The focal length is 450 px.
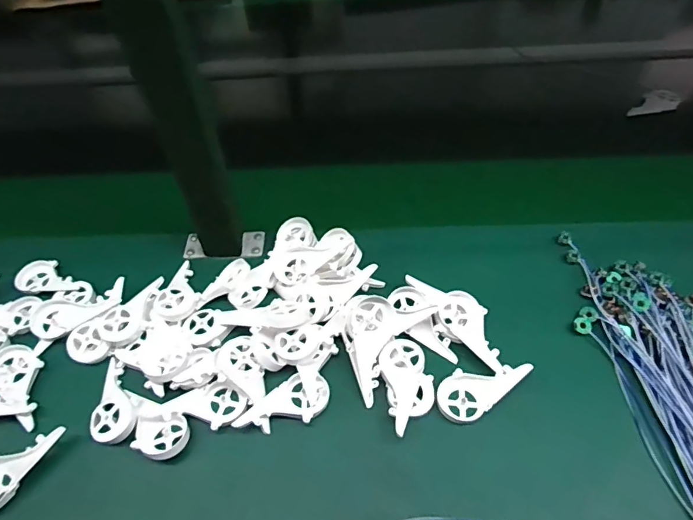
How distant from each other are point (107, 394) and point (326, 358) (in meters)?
0.220

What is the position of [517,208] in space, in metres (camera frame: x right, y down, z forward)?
(0.300, -0.091, 0.817)

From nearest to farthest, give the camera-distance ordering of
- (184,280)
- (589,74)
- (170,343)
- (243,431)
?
(243,431) < (170,343) < (184,280) < (589,74)

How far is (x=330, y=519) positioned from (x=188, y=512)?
0.407 ft

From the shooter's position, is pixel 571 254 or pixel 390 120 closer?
pixel 571 254

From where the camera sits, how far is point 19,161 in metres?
1.551

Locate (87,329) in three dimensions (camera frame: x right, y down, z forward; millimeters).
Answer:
(-279, 75, 473)

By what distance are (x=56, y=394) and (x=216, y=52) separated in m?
1.171

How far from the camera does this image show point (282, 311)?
463 mm

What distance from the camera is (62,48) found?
125.6 centimetres

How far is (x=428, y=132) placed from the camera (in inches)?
55.39

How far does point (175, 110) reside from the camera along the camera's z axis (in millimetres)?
423

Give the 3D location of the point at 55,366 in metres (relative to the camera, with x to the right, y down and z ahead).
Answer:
(-0.307, 0.113, 0.462)

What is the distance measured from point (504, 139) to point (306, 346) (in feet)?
3.549

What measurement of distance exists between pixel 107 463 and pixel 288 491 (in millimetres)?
166

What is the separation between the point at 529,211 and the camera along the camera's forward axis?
0.809 metres

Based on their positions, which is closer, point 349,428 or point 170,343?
point 349,428

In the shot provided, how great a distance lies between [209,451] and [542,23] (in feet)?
4.549

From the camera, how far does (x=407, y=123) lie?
1413 millimetres

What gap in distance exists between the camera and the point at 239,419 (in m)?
0.415

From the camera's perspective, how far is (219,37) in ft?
4.222

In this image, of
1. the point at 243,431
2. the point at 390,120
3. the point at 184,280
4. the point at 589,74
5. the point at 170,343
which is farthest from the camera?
the point at 390,120

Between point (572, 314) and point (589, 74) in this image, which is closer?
point (572, 314)
